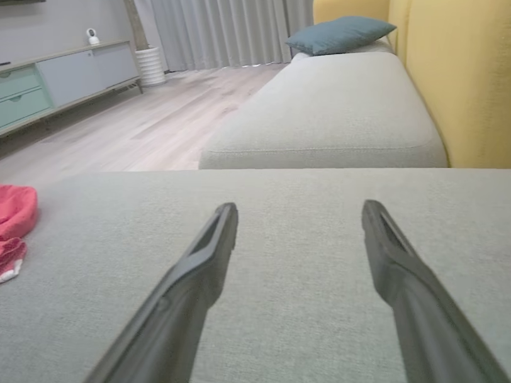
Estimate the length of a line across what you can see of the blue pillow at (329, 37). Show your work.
Physical size ≈ 51.5 cm
Edges: (294, 48), (386, 22)
Size in the image = √((386 - 294)² + (48 - 22)²) = 96 px
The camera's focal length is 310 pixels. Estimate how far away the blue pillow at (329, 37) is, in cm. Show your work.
Depth = focal length · physical size / size in the image = 310 · 51.5 / 96 = 166.3 cm
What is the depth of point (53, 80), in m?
2.175
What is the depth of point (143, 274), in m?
0.320
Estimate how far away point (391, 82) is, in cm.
97.9
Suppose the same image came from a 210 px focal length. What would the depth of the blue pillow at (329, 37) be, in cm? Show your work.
Depth = focal length · physical size / size in the image = 210 · 51.5 / 96 = 112.7 cm
